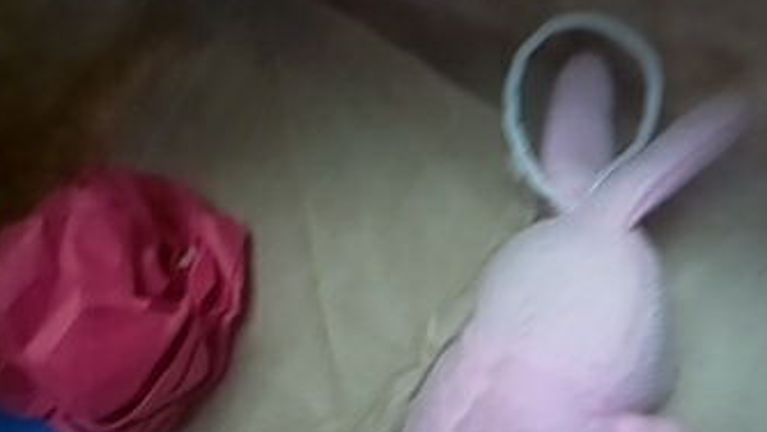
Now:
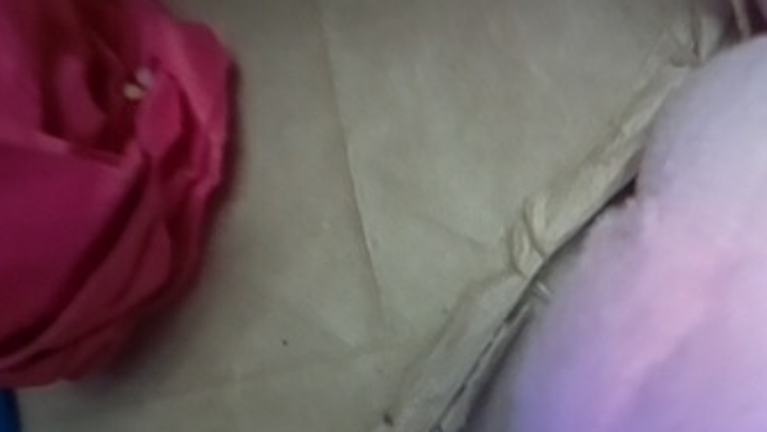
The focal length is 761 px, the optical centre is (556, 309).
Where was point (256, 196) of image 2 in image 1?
[261, 320]
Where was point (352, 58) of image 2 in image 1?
[320, 231]
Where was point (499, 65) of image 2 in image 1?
[410, 233]
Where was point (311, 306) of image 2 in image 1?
[296, 389]
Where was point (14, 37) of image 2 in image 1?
[118, 244]
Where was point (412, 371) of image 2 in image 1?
[359, 429]
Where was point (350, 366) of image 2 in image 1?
[321, 427]
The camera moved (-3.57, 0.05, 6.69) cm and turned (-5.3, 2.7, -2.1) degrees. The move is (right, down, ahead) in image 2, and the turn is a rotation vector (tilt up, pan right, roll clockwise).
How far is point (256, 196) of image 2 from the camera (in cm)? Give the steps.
Match in image 1: (261, 320)
Lens distortion: small
With the camera's turn undone = (261, 320) rotated by (5.3, -2.7, 2.1) degrees = (219, 237)
Shift in y = 237 - 196 = 41 px
Pixels from centre = 237 - 309 = -72 px
Depth = (focal length * move down - pixels from centre * move ahead) / shift = (761 * 0.05 - (-72) * 6.69) / 41 = (38.05 - (-481.68)) / 41 = 519.73 / 41 = 12.7 cm
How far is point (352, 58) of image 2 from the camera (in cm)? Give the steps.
Match in image 1: (320, 231)
Lens distortion: small
With the camera's turn undone = (320, 231) rotated by (5.3, -2.7, 2.1) degrees = (281, 148)
Shift in y = 148 - 58 = 90 px
Pixels from centre = 148 - 309 = -161 px
Depth = (focal length * move down - pixels from centre * move ahead) / shift = (761 * 0.05 - (-161) * 6.69) / 90 = (38.05 - (-1077.09)) / 90 = 1115.14 / 90 = 12.4 cm
